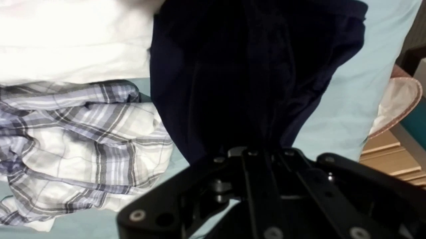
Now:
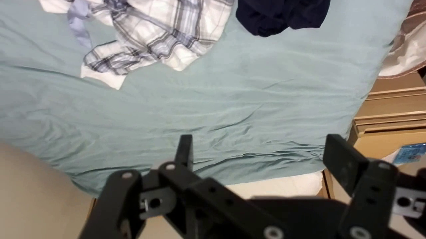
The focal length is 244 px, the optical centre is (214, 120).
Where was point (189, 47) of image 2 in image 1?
[127, 193]
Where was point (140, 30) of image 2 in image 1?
[51, 192]
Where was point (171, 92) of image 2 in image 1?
hidden
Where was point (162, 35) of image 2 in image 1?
[83, 191]
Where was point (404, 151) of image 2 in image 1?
hidden
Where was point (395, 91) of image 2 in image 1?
[371, 151]
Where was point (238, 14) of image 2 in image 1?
[182, 148]
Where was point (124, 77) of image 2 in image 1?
[53, 219]
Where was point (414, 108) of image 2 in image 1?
[395, 168]
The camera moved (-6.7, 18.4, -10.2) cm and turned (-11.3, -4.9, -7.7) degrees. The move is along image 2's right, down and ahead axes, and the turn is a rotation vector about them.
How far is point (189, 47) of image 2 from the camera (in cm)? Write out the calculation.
Match in image 1: (127, 193)
Lens distortion: small
Corrected for the turn = (127, 193) rotated by (11.3, 4.9, 7.7) degrees = (147, 132)
Shift in y = 132 − 47 = 85 px
Pixels from centre = 132 − 120 = 12 px
Depth = (focal length × move down − pixels from centre × move ahead) ÷ shift = (244 × 18.4 − 12 × (-10.2)) ÷ 85 = (4489.6 − (-122.4)) ÷ 85 = 4612 ÷ 85 = 54.3 cm
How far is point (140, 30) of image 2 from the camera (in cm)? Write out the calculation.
Match in image 1: (51, 192)
Lens distortion: small
Corrected for the turn = (51, 192) rotated by (11.3, 4.9, 7.7) degrees = (79, 121)
Shift in y = 121 − 30 = 91 px
Pixels from centre = 121 − 120 = 1 px
Depth = (focal length × move down − pixels from centre × move ahead) ÷ shift = (244 × 18.4 − 1 × (-10.2)) ÷ 91 = (4489.6 − (-10.2)) ÷ 91 = 4499.8 ÷ 91 = 49.4 cm
